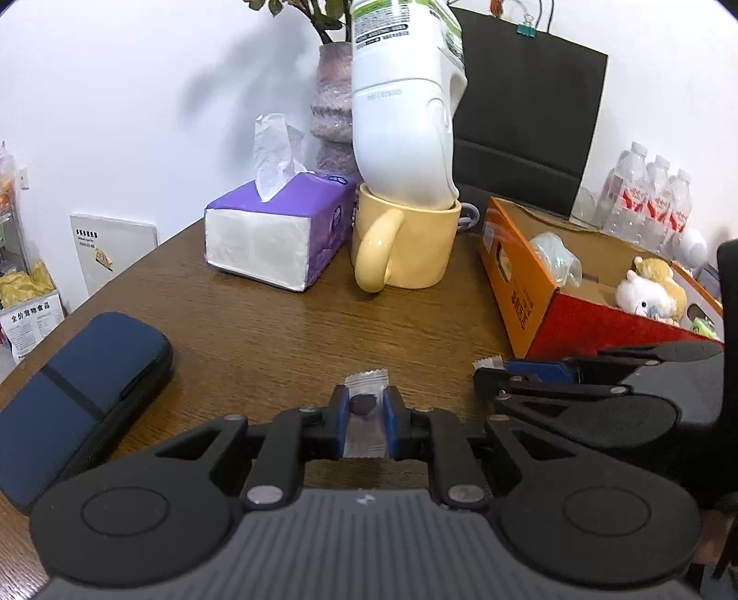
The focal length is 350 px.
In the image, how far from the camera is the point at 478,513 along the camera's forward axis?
52 mm

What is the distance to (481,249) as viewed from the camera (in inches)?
15.36

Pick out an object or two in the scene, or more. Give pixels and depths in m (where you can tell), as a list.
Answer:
- yellow mug (406,245): 0.284 m
- small clear-wrapped sweet (365,406)
- navy case (79,397): 0.126 m

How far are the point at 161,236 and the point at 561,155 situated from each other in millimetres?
853

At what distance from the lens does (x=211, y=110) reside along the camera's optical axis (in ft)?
1.791

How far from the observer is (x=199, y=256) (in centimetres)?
31.0

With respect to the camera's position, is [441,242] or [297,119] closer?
[441,242]

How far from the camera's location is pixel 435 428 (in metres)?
0.089

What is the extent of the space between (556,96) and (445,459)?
0.488 m

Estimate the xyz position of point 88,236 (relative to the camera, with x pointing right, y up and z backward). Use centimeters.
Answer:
(-84.4, 22.0, -77.2)

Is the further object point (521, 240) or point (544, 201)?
point (544, 201)

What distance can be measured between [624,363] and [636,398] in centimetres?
5.3

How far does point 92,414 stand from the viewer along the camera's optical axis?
12.4 cm

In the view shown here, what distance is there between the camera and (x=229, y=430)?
0.083 metres

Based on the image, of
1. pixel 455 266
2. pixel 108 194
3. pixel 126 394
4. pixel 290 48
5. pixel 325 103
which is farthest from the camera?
pixel 108 194

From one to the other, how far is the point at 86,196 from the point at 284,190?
89.8 centimetres

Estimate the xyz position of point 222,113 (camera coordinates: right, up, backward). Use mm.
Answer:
(-282, 380, -548)

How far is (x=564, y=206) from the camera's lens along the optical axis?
0.425 meters
